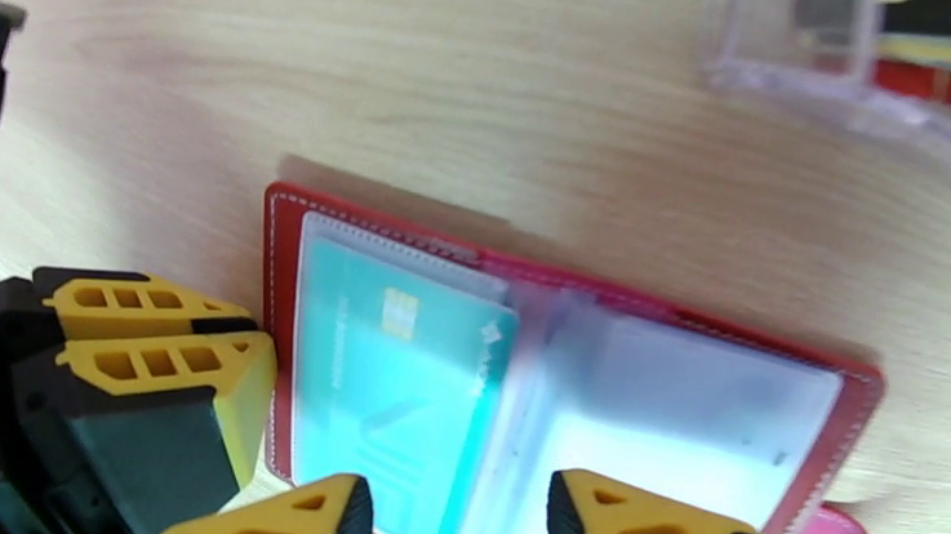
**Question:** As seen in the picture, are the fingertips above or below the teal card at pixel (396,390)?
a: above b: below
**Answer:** b

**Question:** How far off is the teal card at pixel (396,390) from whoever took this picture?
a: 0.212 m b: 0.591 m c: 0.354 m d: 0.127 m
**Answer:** d

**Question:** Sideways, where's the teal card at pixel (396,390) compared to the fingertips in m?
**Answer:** left by 0.016 m

